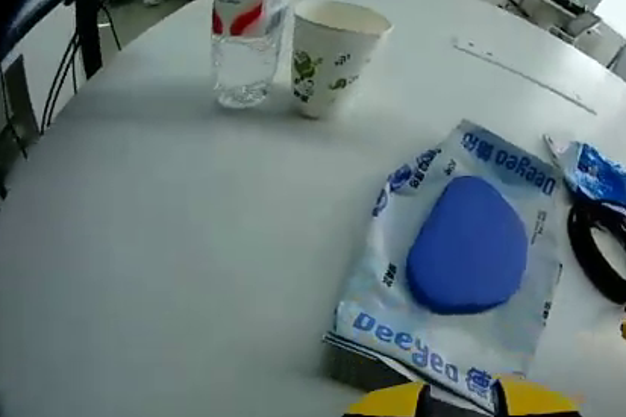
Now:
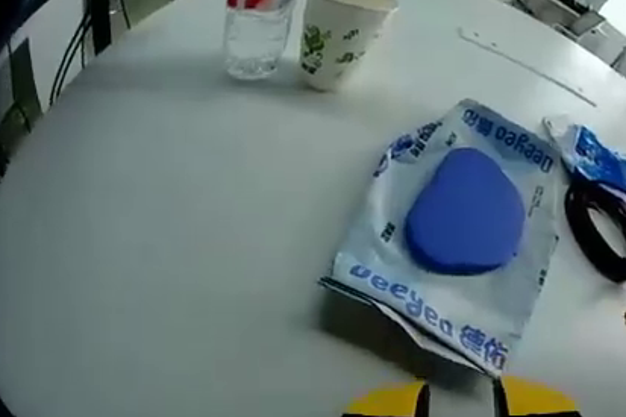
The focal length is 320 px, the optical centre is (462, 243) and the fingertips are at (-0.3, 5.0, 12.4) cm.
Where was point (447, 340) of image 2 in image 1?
[453, 387]
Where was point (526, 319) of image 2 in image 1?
[531, 356]
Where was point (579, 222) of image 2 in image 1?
[582, 244]
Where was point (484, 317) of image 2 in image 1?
[489, 357]
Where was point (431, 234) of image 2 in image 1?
[433, 273]
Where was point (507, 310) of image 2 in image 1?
[511, 347]
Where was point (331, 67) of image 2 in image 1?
[323, 94]
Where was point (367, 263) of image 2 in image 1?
[370, 311]
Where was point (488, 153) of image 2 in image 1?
[489, 180]
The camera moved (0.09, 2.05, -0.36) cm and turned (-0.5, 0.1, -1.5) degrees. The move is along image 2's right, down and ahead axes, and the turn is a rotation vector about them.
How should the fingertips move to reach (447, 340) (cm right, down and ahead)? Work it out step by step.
Match in image 1: (453, 387)
Lens distortion: too large to triangulate
Depth by eye ≈ 14.0 cm
Right of the camera ≈ -0.7 cm
Down from the camera ≈ 4.4 cm
From the fingertips = (right, down, depth) - fingertips = (-0.7, 4.4, 14.0) - (-0.3, 5.0, 12.4) = (-0.4, -0.6, 1.6) cm
Is that point where the fingertips would close? no
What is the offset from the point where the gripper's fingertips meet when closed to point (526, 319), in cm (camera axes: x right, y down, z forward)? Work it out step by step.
Match in image 1: (531, 356)
Lens distortion: too large to triangulate
Depth by eye ≈ 18.5 cm
Right of the camera = (x - centre x) * depth / focal length = (526 - 462) * 18.5 / 320 = 3.7 cm
Down from the camera = (y - centre y) * depth / focal length = (319 - 243) * 18.5 / 320 = 4.4 cm
From the fingertips = (right, down, depth) - fingertips = (3.7, 4.4, 18.5) - (-0.3, 5.0, 12.4) = (4.0, -0.6, 6.1) cm
Is that point where the fingertips would close? no
